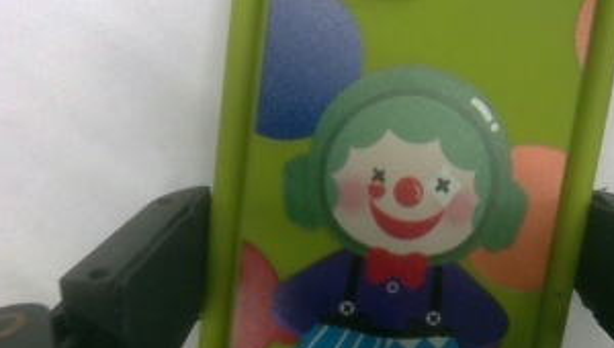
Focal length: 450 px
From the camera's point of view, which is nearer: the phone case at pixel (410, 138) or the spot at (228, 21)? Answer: phone case at pixel (410, 138)
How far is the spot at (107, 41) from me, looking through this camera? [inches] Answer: 4.0
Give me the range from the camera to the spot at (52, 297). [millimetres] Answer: 110
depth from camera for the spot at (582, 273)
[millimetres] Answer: 79
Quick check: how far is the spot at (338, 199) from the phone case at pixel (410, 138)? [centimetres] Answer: 1.7
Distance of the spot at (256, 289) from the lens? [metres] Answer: 0.085
